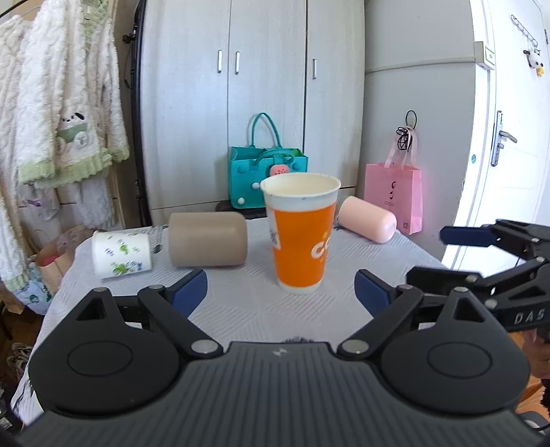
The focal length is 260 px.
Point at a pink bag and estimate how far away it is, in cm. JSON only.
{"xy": [394, 196], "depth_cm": 99.1}
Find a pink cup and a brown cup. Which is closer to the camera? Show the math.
Pink cup: at (367, 219), depth ≈ 43.1 cm
Brown cup: at (208, 239), depth ≈ 31.8 cm
Depths: 31.8 < 43.1
Closer to the camera: brown cup
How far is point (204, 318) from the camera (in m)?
0.257
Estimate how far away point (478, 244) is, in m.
0.179
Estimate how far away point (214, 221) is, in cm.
33.1
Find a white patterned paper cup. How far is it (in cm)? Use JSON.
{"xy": [121, 253], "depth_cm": 28.2}
